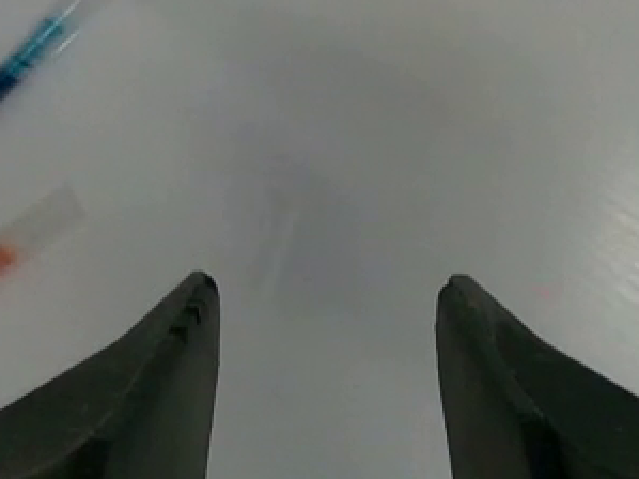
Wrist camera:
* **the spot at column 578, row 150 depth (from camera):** 26.3 cm
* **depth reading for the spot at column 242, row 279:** 29.5 cm
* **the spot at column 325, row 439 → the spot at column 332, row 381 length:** 2.0 cm
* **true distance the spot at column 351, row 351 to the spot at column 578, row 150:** 9.9 cm
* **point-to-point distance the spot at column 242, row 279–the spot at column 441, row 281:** 6.9 cm
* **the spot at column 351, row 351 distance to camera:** 28.7 cm
